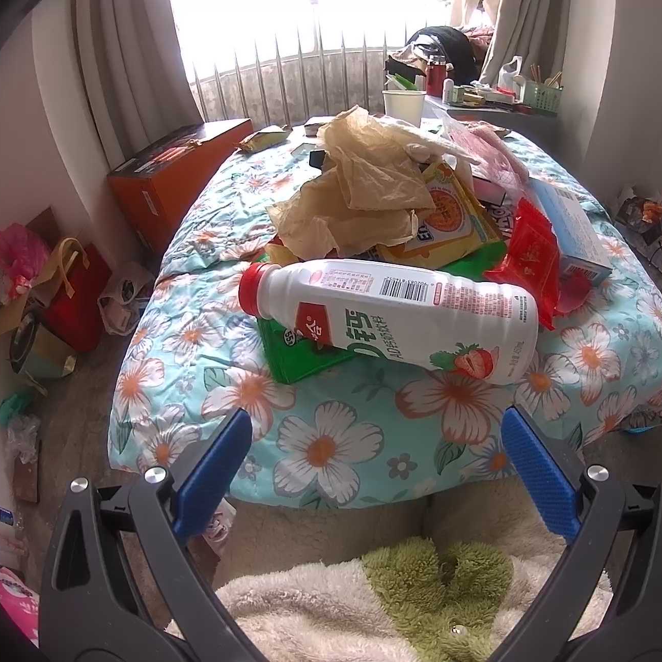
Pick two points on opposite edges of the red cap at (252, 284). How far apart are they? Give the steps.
Physical size ≈ 3.7 cm
Endpoints: (245, 312), (259, 262)
Size in pixels = √((259 - 245)² + (312 - 262)²) = 52 px
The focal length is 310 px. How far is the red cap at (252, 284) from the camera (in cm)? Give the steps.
Depth = focal length × physical size / size in pixels = 310 × 3.7 / 52 = 22.1 cm
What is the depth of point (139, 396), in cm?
19.7
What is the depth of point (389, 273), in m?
0.19
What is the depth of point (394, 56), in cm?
129.4
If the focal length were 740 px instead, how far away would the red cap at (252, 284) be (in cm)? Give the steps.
Depth = focal length × physical size / size in pixels = 740 × 3.7 / 52 = 52.7 cm
